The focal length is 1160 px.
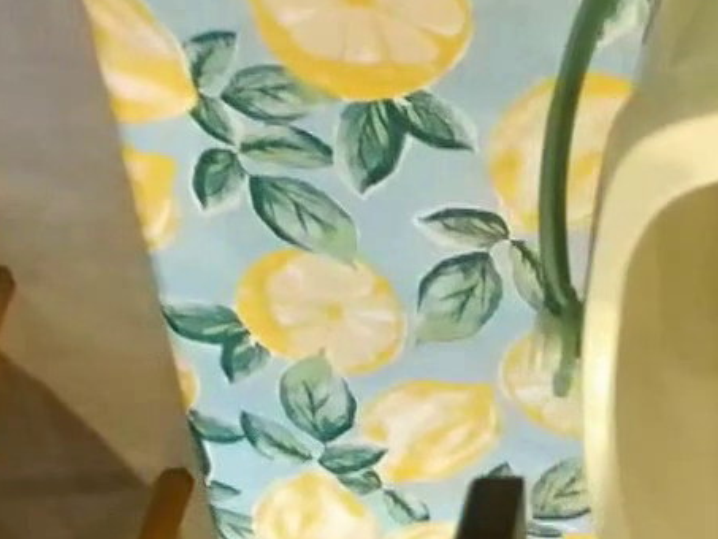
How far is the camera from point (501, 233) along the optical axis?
508mm

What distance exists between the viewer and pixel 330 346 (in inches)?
22.43

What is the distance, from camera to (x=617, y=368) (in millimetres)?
248

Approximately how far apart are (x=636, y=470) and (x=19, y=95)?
1325 millimetres

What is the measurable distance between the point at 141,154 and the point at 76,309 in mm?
1255

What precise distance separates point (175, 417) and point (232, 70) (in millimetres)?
1437

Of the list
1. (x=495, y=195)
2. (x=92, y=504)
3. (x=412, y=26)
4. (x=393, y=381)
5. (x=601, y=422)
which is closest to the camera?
(x=601, y=422)

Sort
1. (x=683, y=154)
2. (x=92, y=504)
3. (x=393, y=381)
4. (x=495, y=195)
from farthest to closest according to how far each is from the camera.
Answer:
(x=92, y=504) → (x=393, y=381) → (x=495, y=195) → (x=683, y=154)

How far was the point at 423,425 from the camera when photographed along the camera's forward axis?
599 mm

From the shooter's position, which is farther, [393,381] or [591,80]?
[393,381]

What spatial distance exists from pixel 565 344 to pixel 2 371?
144.4 centimetres

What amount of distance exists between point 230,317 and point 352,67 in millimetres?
153

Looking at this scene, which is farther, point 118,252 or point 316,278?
point 118,252

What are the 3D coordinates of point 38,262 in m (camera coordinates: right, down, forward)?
(-0.408, -0.004, 1.675)

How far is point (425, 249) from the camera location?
520 mm

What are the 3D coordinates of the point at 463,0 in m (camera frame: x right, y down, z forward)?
(0.039, -0.098, 0.438)

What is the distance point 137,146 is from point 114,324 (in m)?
1.259

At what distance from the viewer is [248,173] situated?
509 millimetres

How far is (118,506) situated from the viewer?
6.644 feet

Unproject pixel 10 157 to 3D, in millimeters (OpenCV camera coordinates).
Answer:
(-408, -130, 1562)

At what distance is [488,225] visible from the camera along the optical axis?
50.6 centimetres

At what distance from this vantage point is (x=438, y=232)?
513 millimetres

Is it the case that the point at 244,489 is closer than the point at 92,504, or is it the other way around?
the point at 244,489
